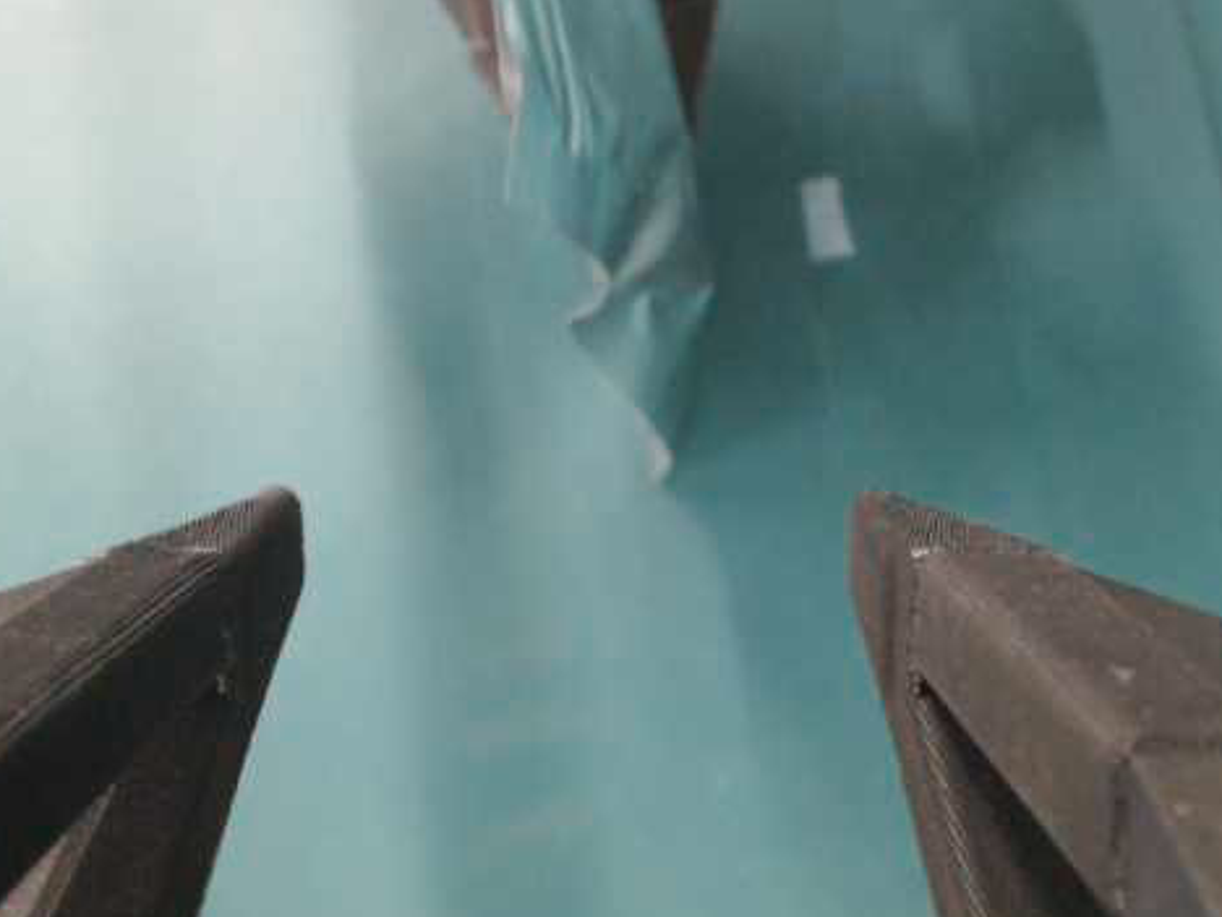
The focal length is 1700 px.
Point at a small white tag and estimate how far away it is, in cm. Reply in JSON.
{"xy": [821, 194], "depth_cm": 37.3}
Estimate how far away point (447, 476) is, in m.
0.36
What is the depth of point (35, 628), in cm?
11.2
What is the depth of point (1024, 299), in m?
0.36
